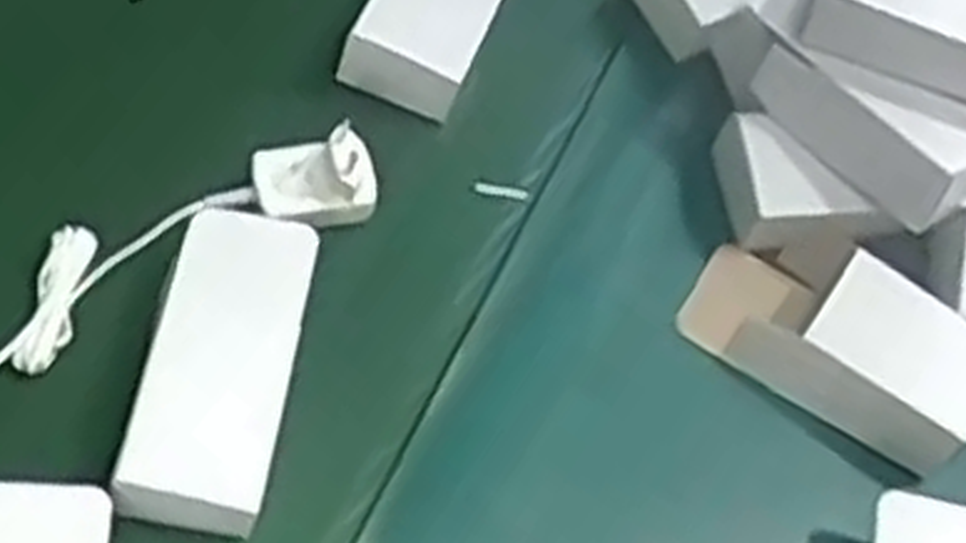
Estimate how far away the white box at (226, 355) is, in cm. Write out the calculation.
Opposite edges: (252, 214), (178, 529)
Real size ~ 14.9 cm
Apparent size = sqrt((252 - 178)**2 + (529 - 214)**2) = 324 px
Focal length ~ 1440 px
Distance from the camera = focal length * real size / apparent size = 1440 * 14.9 / 324 = 66.2 cm
